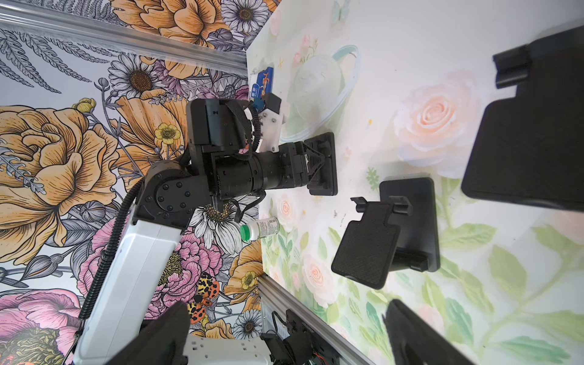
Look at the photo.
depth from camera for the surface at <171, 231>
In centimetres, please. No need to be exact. 24 centimetres
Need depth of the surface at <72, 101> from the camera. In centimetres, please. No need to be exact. 50 centimetres
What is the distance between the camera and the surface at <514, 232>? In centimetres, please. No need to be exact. 20 centimetres
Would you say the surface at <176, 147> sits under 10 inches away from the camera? no
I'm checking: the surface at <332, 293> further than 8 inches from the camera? yes
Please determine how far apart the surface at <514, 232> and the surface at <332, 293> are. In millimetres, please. 317 millimetres
